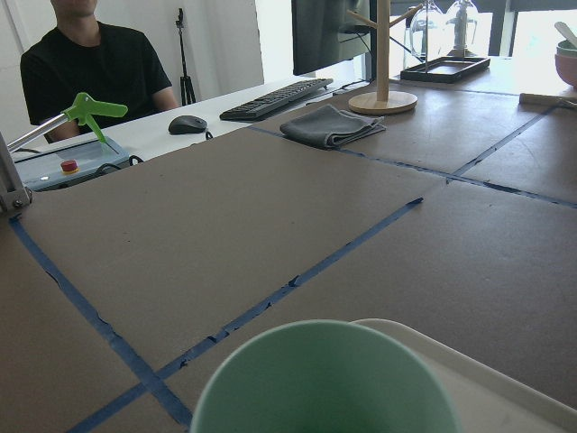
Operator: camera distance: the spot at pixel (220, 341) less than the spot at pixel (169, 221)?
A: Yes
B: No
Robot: A
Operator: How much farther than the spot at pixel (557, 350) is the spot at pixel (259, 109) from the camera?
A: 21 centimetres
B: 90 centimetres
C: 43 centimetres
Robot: B
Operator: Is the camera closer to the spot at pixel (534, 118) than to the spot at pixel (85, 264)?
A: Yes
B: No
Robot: B
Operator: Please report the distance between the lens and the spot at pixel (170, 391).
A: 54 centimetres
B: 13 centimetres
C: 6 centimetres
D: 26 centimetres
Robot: D
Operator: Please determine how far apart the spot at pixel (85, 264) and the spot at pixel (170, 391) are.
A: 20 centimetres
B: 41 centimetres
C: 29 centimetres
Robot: A
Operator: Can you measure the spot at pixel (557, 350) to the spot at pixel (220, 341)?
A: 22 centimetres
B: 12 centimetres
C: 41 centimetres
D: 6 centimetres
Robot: A
